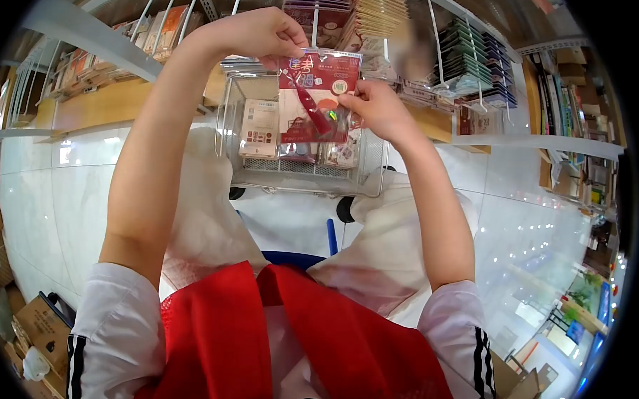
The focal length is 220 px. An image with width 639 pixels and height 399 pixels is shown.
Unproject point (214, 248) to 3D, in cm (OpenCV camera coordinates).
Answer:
(-14.9, 7.0, 28.1)

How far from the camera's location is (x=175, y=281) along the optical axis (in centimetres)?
24.8

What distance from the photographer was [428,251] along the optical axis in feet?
0.86

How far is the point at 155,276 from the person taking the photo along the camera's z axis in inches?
6.51

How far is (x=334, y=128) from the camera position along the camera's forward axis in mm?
299

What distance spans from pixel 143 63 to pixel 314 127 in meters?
0.29

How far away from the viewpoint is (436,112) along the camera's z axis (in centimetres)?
65.2

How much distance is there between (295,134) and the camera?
0.970ft

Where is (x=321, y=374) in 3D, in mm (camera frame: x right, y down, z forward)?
(5, 154, 146)

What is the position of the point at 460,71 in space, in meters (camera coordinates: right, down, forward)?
(0.287, -0.254, 0.310)

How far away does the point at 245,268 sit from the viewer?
23.2cm

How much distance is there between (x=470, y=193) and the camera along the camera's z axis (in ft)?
2.88

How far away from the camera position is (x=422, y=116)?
663 millimetres

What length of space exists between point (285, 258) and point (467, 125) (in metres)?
0.78
